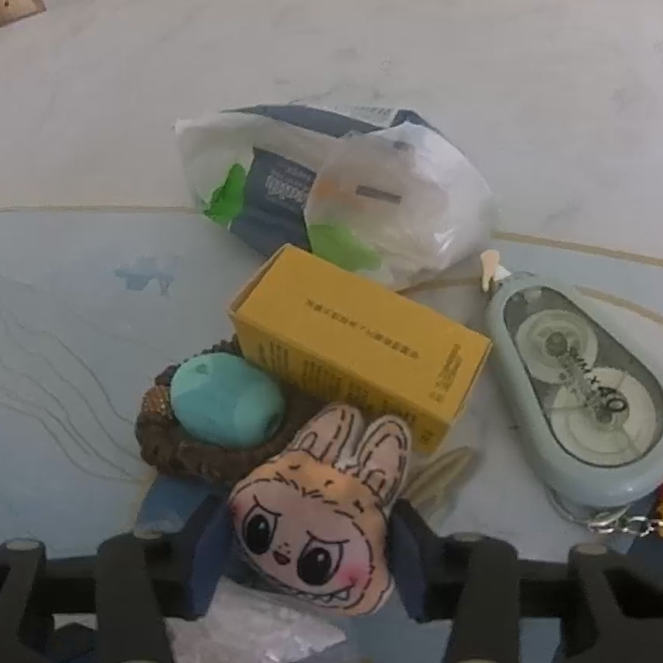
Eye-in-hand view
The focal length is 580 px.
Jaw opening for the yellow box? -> It measures about 38 mm.
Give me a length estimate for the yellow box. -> Approximately 74 mm.
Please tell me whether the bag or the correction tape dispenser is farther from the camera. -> The correction tape dispenser is deeper.
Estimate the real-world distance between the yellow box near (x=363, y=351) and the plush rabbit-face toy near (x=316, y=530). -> Approximately 55 mm.
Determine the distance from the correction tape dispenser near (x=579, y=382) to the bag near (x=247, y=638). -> approx 122 mm
